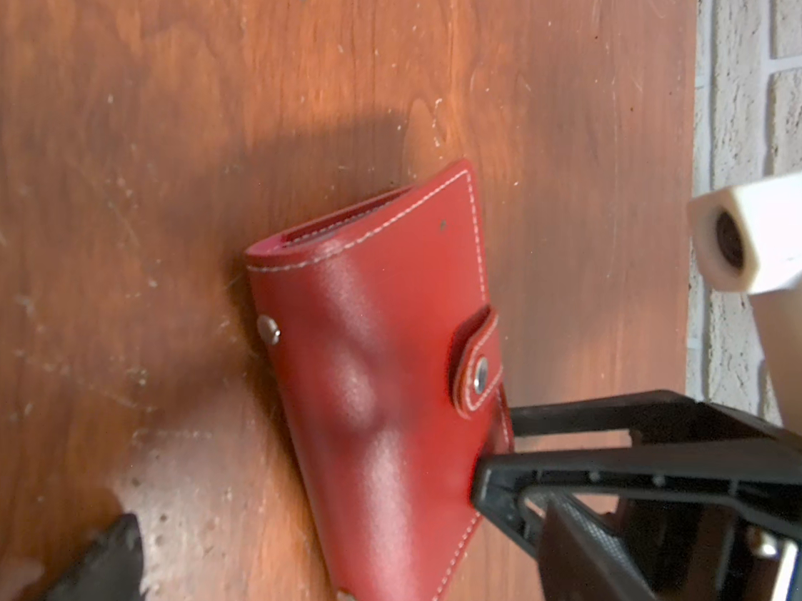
vertical gripper jog to the card holder at [374, 407] in wrist frame ... 1 cm up
the card holder at [374, 407] lateral offset from the gripper axis ... 1 cm to the right
the card holder at [374, 407] distance along gripper axis ... 2 cm
